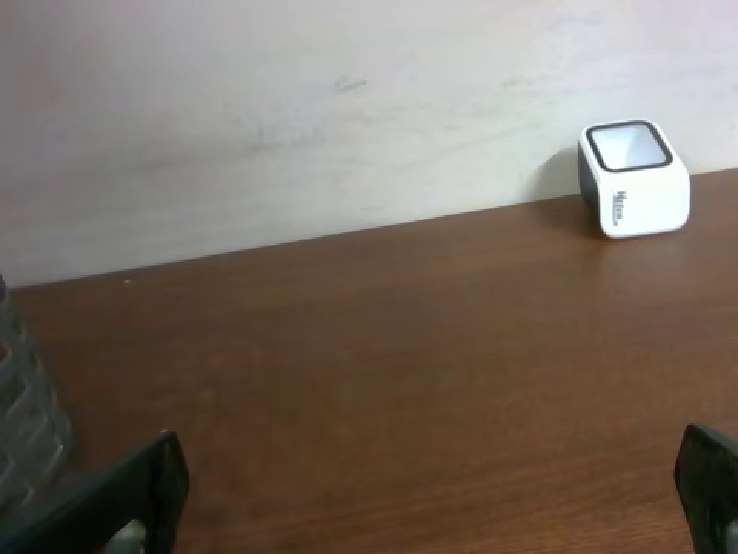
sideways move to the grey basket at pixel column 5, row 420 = left 22.2 cm
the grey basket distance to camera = 25.6 cm
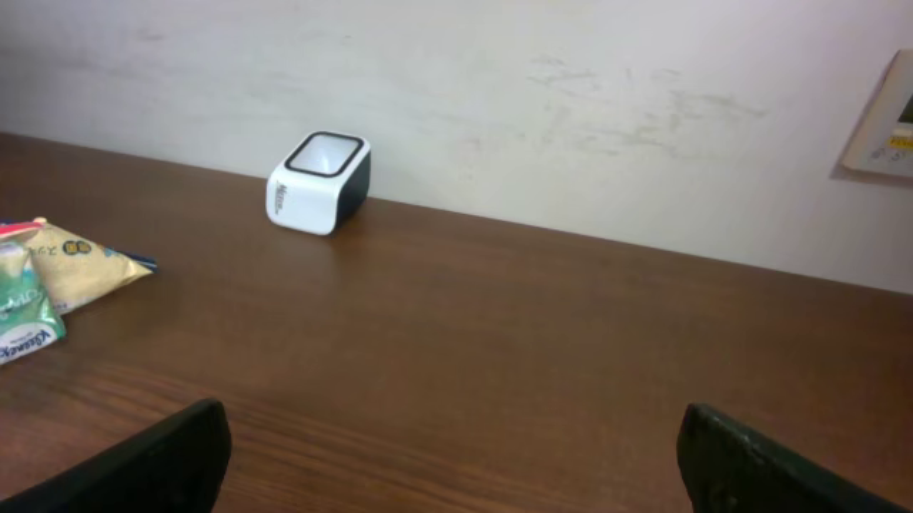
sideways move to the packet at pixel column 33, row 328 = left 29.9 cm
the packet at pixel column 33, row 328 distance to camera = 32.6 cm
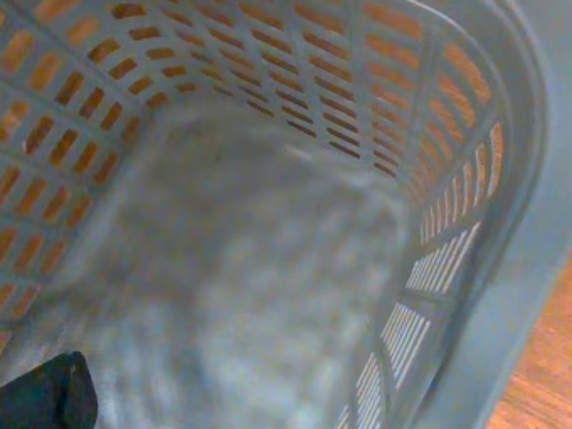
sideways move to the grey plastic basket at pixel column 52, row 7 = left 17.3 cm
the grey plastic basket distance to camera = 29.9 cm
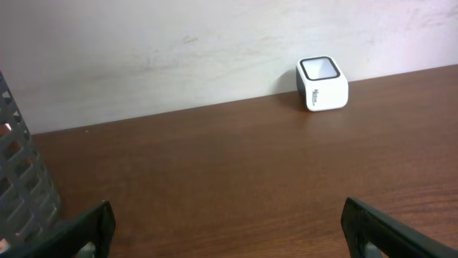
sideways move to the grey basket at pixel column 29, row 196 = left 22.2 cm
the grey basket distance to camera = 25.6 cm
